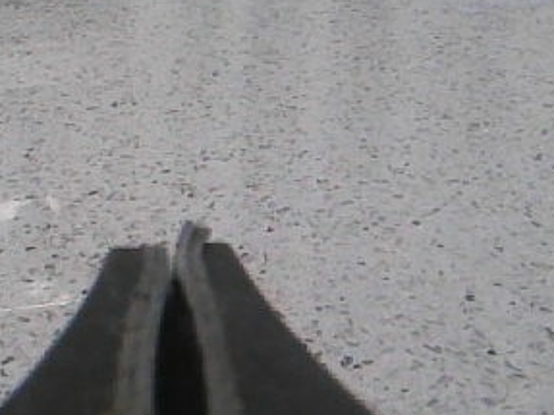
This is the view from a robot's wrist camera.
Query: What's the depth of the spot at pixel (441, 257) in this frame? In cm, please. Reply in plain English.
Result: Seen from the camera, the spot at pixel (441, 257) lies at a depth of 25.9 centimeters.
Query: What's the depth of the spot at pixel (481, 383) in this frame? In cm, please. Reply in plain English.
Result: Seen from the camera, the spot at pixel (481, 383) lies at a depth of 22.2 centimeters.
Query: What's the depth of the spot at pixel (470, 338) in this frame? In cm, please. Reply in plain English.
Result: Seen from the camera, the spot at pixel (470, 338) lies at a depth of 23.4 centimeters.
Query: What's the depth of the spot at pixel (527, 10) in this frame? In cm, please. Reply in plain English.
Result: Seen from the camera, the spot at pixel (527, 10) lies at a depth of 41.6 centimeters.
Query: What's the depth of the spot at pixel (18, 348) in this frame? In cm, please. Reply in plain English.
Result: Seen from the camera, the spot at pixel (18, 348) lies at a depth of 22.1 centimeters.
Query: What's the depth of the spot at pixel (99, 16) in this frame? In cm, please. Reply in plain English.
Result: Seen from the camera, the spot at pixel (99, 16) lies at a depth of 39.6 centimeters.
